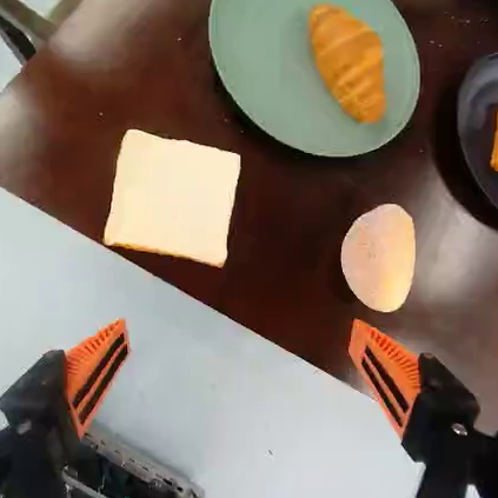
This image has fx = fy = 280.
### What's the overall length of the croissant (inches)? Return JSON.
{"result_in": 4.5}

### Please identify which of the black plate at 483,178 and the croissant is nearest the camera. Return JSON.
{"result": "croissant"}

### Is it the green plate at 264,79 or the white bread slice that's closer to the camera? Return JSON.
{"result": "white bread slice"}

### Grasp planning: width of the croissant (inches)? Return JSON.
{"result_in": 2.7}

